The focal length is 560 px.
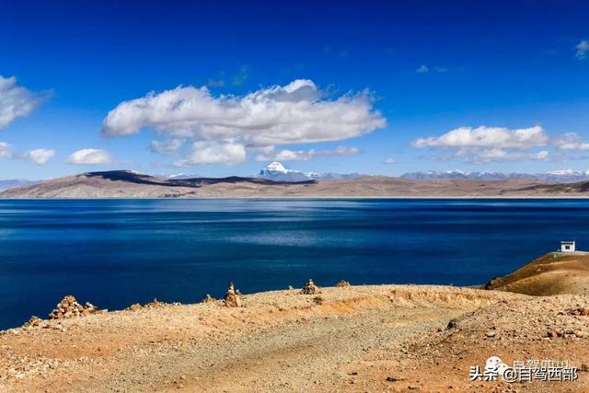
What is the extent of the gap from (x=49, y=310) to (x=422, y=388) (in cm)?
4209

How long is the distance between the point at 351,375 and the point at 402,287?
19.0 meters

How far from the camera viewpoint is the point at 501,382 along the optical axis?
18.0 m

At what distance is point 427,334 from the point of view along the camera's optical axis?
25.3 m

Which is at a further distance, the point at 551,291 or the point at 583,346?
the point at 551,291

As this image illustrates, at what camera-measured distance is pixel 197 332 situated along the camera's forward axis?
27484 mm

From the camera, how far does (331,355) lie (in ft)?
76.8

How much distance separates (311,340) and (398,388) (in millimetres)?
8644

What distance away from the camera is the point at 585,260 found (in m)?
51.4

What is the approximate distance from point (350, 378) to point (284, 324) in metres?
10.5

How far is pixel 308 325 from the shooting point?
98.3ft

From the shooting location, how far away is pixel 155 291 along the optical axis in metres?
59.6

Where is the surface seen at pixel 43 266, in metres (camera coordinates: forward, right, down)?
(79.44, -35.64, 9.94)

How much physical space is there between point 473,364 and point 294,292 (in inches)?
761

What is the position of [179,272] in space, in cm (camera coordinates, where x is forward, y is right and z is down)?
(7231, -1482, 988)

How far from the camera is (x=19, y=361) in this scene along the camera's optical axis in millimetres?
22266

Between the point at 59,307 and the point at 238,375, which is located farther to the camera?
the point at 59,307

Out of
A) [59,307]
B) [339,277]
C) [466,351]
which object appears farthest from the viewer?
[339,277]

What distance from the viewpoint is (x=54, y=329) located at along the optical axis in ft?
86.3

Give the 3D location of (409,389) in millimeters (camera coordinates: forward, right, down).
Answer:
(18234, 3738, 6305)

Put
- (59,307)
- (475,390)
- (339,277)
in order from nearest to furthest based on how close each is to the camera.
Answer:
(475,390)
(59,307)
(339,277)

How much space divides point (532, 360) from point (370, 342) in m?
8.01

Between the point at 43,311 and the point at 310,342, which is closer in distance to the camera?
the point at 310,342
